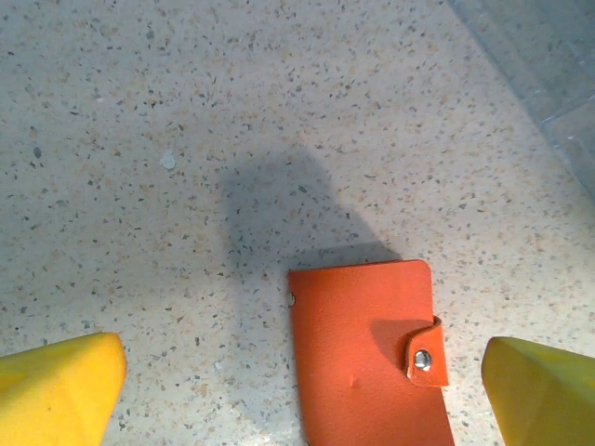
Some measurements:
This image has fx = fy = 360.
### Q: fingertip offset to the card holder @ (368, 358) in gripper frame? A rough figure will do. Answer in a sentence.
In the tool frame, the card holder @ (368, 358) is offset from the fingertips by 33mm right, 70mm down and 64mm forward.

